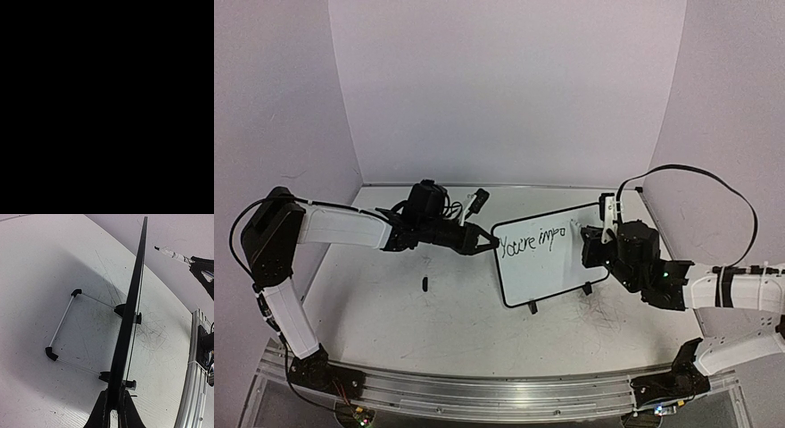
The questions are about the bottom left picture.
Q: Checking: how far is the marker seen at <173, 255> from my camera right now (metres)? Answer in a sentence.
A: In this image, the depth of the marker seen at <173, 255> is roughly 0.19 meters.
Q: As viewed from the wrist camera, by how much is the marker seen at <173, 255> above or below the gripper's line (metres)? Answer in a sentence.
A: Seen from the wrist camera, the marker seen at <173, 255> sits off the gripper axis vertically, at 0.09 meters up.
Q: lateral offset of the marker seen at <173, 255> from the gripper fingers (metres)? Answer in a sentence.
A: The side offset from the fingertips to the marker seen at <173, 255> works out to 0.08 meters right.
